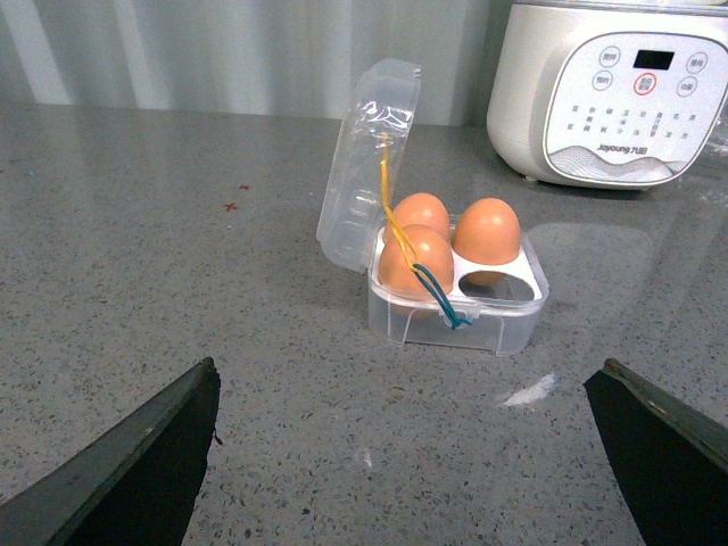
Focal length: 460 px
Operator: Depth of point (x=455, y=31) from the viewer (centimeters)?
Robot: about 63.3 centimeters
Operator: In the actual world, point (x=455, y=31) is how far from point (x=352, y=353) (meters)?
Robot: about 0.562 meters
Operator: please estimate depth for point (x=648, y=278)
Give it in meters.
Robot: about 0.340 meters
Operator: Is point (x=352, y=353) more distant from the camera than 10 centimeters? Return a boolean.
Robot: true
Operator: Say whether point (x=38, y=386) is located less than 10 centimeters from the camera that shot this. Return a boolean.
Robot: false
